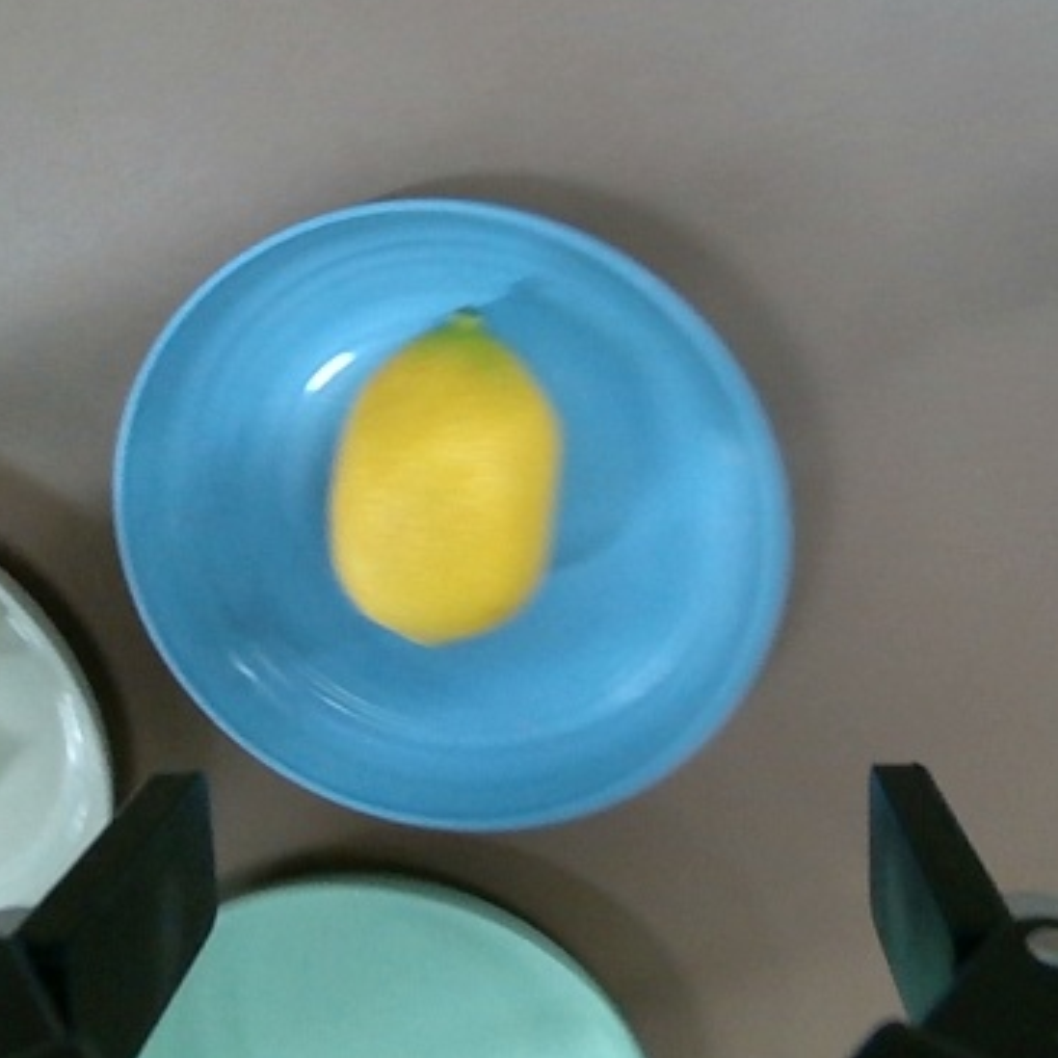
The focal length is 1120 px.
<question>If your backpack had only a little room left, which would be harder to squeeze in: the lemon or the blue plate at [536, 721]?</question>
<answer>the blue plate</answer>
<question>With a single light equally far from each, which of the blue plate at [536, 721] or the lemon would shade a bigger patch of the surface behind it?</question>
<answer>the blue plate</answer>
